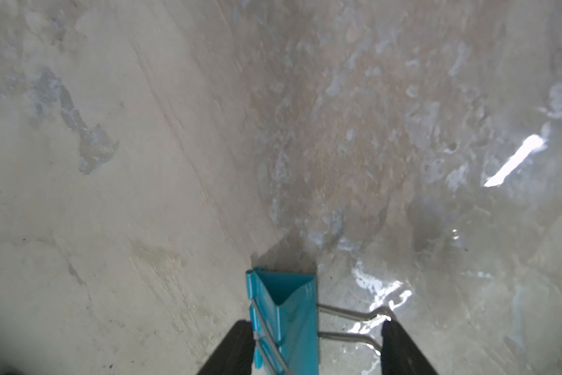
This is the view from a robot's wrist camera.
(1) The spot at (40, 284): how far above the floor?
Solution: 0 cm
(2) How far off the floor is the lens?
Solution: 11 cm
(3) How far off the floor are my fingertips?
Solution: 3 cm
